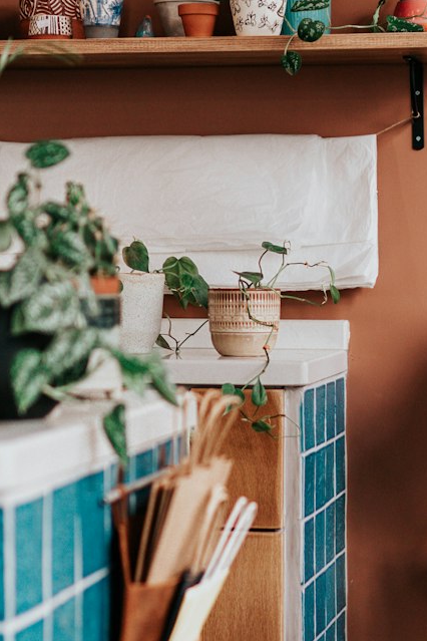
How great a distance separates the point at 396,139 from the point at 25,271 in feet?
5.55

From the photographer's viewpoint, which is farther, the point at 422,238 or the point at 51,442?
the point at 422,238

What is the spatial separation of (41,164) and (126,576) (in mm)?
378

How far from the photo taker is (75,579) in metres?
1.25

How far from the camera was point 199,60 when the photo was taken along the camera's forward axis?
9.09 feet

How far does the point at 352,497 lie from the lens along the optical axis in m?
2.84

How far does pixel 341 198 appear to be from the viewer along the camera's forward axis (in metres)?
2.80

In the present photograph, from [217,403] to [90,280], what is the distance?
16 centimetres

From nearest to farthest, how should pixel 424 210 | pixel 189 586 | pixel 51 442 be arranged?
pixel 51 442, pixel 189 586, pixel 424 210

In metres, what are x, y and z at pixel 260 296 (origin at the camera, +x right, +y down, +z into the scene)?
(0.08, -0.04, 2.44)

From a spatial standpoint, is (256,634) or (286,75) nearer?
(256,634)

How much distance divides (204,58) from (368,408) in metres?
0.75

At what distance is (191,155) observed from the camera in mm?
2839

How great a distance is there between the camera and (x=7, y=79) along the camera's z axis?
2950 millimetres

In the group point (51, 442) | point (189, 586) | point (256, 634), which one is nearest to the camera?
point (51, 442)

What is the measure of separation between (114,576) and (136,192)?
1584 millimetres

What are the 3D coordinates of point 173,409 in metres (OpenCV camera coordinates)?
(-0.04, 0.09, 1.55)

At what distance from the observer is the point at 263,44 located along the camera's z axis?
102 inches

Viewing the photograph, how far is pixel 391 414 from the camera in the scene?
282 centimetres

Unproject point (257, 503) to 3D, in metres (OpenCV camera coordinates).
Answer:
(0.07, 0.29, 2.36)

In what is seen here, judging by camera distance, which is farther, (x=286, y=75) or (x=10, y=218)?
(x=286, y=75)

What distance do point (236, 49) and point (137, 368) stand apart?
147 centimetres

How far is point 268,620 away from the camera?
7.74 feet
